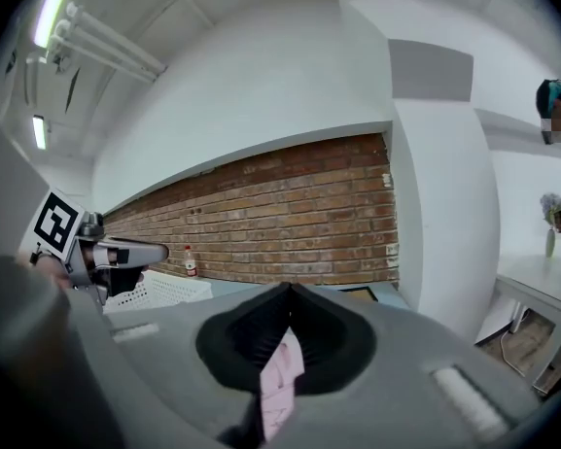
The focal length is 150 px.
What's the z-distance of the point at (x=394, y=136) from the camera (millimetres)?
Maybe 417 mm.
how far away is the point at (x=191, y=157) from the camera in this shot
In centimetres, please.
Somewhere near 70.3 cm.
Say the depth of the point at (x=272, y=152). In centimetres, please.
Its depth is about 69.1 cm.
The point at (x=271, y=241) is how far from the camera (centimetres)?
It's about 73.7 cm away.
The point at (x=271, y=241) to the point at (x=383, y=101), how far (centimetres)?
They're about 79.6 cm apart.
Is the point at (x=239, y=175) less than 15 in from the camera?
no
